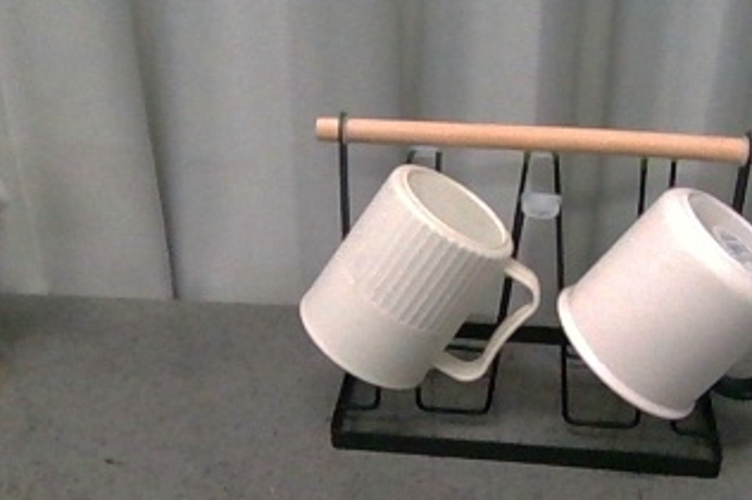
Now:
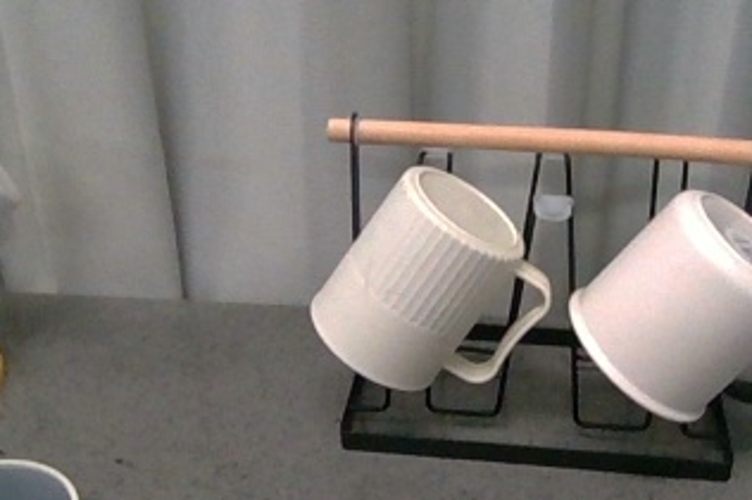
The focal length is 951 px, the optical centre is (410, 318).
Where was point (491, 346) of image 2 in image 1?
[480, 344]
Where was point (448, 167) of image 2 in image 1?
[437, 166]
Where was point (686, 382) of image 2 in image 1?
[675, 379]
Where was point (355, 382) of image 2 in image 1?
[346, 380]
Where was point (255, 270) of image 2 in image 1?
[246, 269]
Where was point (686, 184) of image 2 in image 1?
[674, 182]
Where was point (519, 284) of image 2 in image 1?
[508, 282]
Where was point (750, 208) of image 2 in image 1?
[738, 205]
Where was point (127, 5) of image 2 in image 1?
[115, 6]
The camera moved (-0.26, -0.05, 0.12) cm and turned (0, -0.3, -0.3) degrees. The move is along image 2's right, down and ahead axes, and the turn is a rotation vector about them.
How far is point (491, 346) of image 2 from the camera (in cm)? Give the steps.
Same point in image 1: (480, 344)
Lens distortion: small
Without the rotation = (480, 344) rotated by (0, 0.3, 0.3) degrees = (485, 344)
Parallax in x = 485 − 491 = -6 px, too small to triangulate
Depth ≈ 61.6 cm
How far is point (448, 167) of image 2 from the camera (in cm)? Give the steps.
Same point in image 1: (437, 166)
Lens distortion: small
Without the rotation = (437, 166) rotated by (0, 0.3, 0.3) degrees = (443, 166)
Parallax in x = 443 − 448 = -5 px, too small to triangulate
Depth ≈ 55.3 cm
